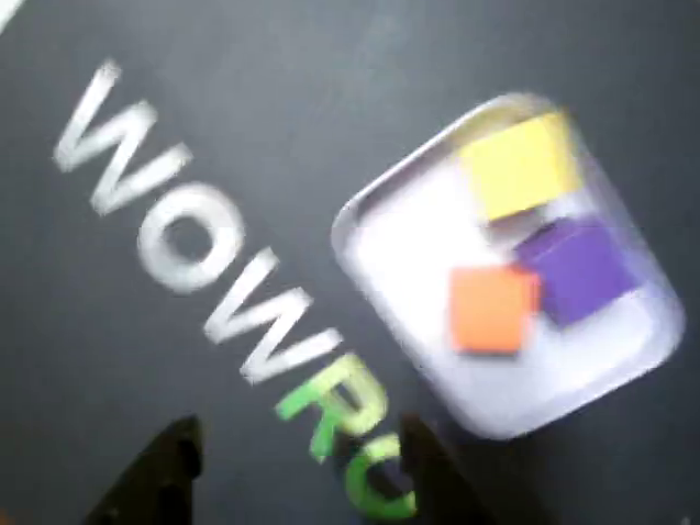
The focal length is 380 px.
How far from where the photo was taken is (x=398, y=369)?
17.8cm

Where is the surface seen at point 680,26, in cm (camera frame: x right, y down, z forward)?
(12.7, -9.1, 14.3)

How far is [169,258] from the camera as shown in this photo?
179 mm

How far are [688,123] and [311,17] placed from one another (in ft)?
0.507

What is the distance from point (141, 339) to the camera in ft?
0.611

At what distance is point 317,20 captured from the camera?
0.156 m

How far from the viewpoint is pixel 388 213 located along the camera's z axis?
0.534 feet

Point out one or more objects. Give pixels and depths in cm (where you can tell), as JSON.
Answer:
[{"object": "tray", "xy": [399, 246], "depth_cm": 16.4}, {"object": "yellow block", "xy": [520, 164]}]

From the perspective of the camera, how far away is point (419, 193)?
16.1cm

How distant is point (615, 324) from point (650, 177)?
2.37 inches

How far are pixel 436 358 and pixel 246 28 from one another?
0.162 m

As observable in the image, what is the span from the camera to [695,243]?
0.154 m

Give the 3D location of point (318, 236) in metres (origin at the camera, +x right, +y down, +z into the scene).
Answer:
(-0.014, -0.012, 0.172)

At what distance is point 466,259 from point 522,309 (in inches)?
1.33

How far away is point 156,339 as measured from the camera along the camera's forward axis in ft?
0.608
